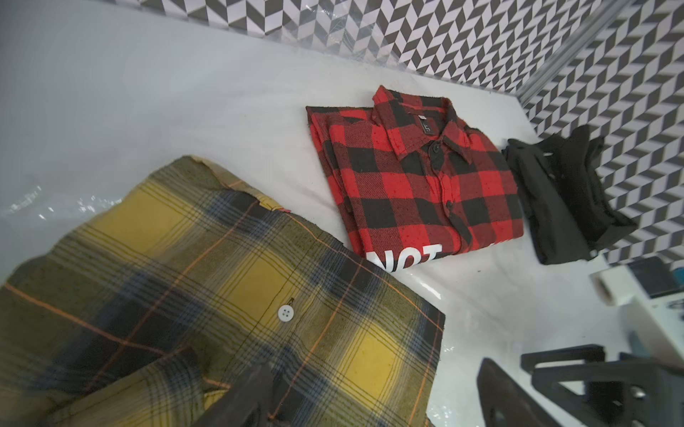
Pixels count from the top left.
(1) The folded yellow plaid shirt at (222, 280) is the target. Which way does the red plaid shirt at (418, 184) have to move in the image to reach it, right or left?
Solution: left
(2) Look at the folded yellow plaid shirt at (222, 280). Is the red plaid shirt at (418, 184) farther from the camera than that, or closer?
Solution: farther
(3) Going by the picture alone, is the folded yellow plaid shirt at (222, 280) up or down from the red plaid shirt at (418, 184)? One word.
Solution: down
